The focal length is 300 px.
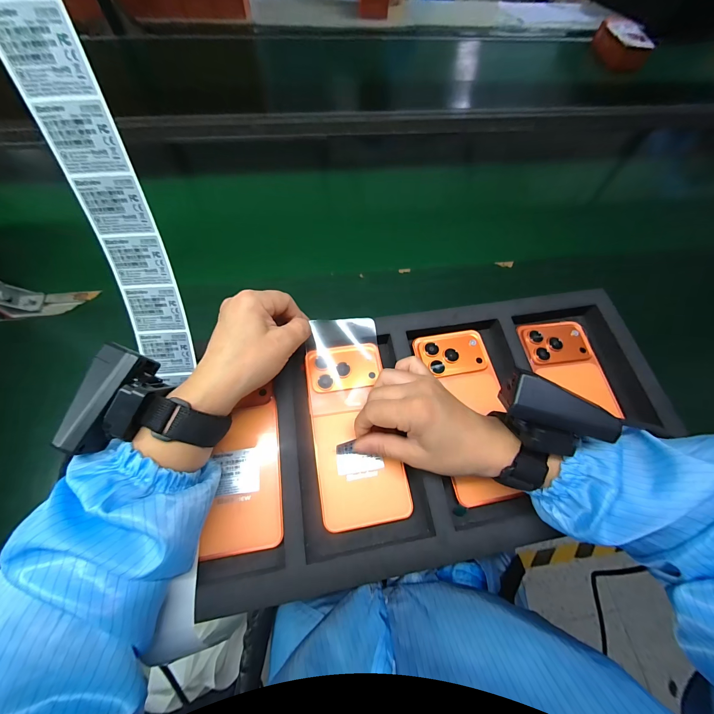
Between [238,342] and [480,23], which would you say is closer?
[238,342]

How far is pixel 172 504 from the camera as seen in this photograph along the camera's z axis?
18.3 cm

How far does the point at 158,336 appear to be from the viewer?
0.25 metres

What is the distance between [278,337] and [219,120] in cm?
70.9

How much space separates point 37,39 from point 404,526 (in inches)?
15.05

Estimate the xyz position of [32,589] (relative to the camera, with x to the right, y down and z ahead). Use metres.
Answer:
(-0.165, 0.119, 0.154)

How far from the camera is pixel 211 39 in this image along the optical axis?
944 millimetres

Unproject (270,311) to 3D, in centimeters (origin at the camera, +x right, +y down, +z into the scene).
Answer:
(-7.1, -3.7, 24.6)

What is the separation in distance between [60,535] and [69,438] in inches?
2.09

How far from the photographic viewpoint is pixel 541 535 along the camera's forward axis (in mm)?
237

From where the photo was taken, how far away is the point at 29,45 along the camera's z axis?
157mm

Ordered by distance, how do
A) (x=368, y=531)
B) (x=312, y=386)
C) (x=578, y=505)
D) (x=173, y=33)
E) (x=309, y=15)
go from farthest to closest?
(x=309, y=15), (x=173, y=33), (x=312, y=386), (x=368, y=531), (x=578, y=505)

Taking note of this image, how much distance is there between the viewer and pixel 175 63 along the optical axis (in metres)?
0.95

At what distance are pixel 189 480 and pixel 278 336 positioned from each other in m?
0.12

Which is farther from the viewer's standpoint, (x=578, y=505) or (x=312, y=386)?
(x=312, y=386)

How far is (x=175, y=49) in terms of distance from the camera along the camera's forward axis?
3.039ft

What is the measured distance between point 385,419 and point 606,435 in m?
0.14

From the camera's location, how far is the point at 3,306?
445 mm

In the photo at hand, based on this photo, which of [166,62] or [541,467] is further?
[166,62]

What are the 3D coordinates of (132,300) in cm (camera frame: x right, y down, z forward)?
(-17.6, -4.4, 23.7)

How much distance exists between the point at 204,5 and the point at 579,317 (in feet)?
4.34

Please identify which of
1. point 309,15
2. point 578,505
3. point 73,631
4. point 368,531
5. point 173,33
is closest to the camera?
point 73,631

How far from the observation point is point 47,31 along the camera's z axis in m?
0.15
